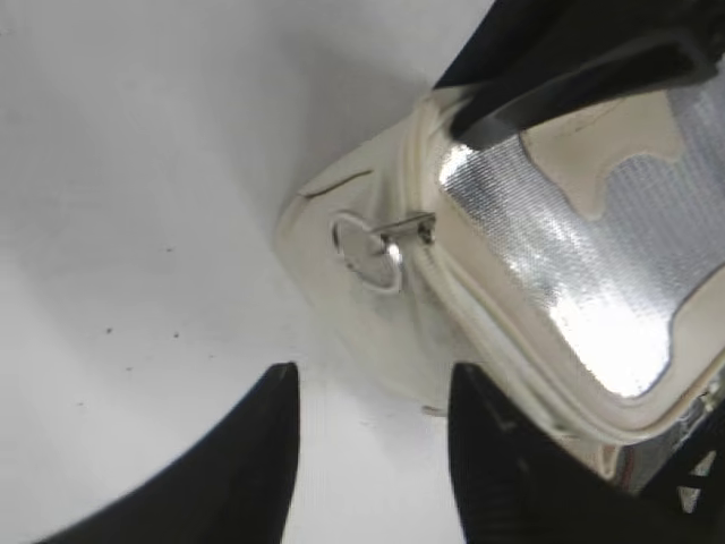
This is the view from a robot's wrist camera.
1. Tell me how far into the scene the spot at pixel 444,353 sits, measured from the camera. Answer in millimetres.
189 mm
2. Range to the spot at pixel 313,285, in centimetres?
26.2 cm
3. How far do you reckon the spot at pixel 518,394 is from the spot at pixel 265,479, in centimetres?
11.3 cm
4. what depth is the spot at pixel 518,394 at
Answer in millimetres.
178 mm
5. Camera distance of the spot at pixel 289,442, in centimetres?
10.6 cm
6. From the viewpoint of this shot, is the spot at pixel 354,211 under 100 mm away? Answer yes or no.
no
